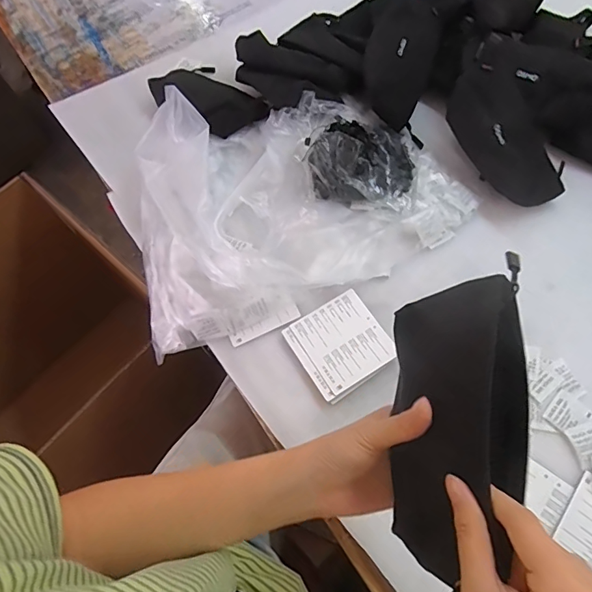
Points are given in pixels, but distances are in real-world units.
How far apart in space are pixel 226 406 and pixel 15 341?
789mm

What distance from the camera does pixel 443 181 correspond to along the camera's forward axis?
60.3 cm

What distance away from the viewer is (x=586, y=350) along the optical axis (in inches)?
20.44

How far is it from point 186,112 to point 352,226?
272mm

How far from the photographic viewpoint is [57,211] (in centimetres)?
98.2

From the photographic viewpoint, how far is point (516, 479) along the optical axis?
26.6 cm

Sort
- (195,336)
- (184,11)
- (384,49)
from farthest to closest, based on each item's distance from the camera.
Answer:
1. (184,11)
2. (384,49)
3. (195,336)

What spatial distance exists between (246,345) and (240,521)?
24.2cm

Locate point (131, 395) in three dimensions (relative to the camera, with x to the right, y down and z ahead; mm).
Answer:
(-265, 161, 728)

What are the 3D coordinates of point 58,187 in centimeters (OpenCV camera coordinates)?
(-77.4, -35.5, 147.0)

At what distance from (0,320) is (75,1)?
27.74 inches

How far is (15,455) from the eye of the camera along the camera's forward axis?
0.310 metres

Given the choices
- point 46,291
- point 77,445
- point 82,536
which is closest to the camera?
point 82,536

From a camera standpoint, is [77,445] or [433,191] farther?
[77,445]

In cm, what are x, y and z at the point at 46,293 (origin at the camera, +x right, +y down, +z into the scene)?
(-61.0, -0.7, 110.2)

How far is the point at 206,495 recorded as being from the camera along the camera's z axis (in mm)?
334

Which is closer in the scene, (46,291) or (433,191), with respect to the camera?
(433,191)

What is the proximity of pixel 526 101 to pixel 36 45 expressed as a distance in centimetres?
83.5

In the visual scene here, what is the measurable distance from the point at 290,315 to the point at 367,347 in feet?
0.335

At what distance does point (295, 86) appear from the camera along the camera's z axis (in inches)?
23.71

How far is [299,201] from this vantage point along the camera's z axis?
544 millimetres

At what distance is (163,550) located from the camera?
0.321 meters

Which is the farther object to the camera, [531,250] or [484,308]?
[531,250]
